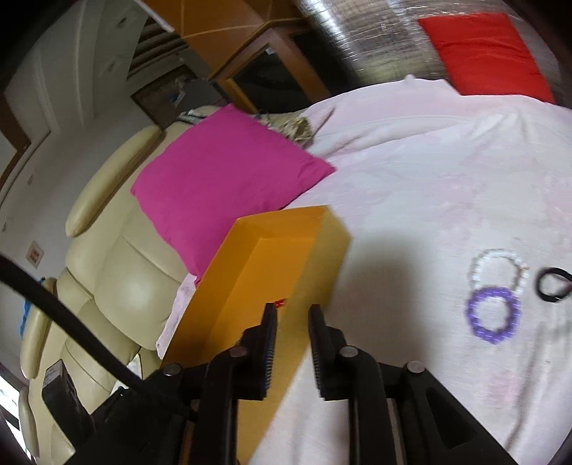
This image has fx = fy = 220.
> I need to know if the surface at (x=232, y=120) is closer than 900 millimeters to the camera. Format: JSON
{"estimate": true}
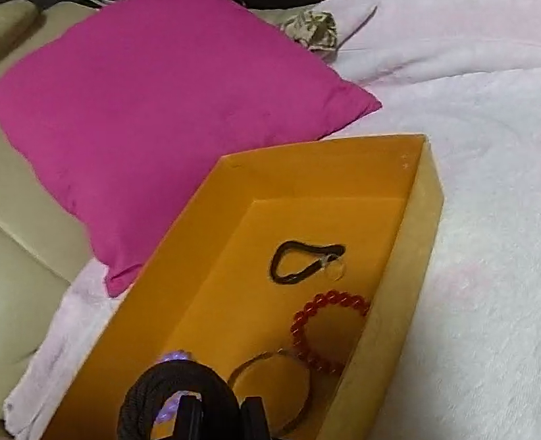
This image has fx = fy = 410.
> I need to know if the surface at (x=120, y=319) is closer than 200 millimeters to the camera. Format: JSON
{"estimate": false}
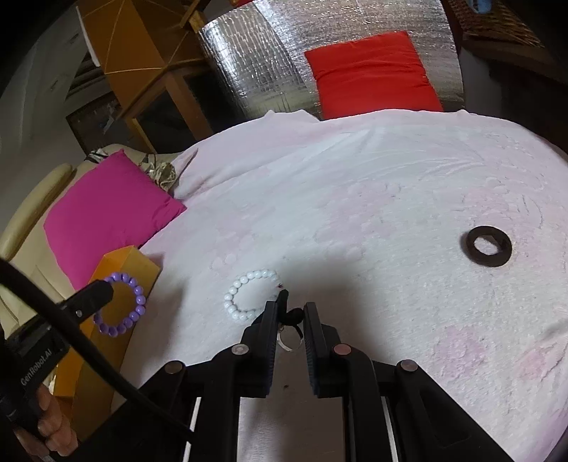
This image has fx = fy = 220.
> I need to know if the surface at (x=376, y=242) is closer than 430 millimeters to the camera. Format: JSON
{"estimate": true}
